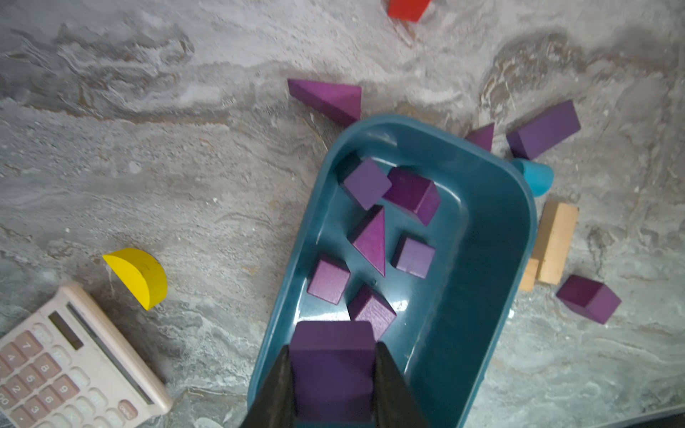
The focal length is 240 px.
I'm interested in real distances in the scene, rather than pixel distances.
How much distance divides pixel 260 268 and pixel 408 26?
0.243 meters

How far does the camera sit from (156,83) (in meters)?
0.199

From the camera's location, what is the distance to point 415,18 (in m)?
0.209

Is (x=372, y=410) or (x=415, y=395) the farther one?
(x=415, y=395)

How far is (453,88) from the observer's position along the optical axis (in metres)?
0.223

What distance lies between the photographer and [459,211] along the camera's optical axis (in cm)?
23.0

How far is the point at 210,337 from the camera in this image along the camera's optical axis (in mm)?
222

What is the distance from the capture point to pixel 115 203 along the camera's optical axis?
0.669 feet

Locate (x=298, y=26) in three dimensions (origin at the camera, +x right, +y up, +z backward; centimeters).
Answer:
(-3.3, 15.4, -20.5)

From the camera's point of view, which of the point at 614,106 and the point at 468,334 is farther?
the point at 614,106

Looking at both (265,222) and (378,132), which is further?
(265,222)

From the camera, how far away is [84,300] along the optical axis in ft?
0.549

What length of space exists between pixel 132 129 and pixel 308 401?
237 mm

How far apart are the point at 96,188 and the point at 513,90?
1.257 ft

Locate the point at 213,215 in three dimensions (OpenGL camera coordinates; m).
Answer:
(-0.109, 0.002, -0.213)

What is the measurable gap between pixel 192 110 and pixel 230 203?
0.079 meters

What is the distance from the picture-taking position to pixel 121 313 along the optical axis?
0.698ft
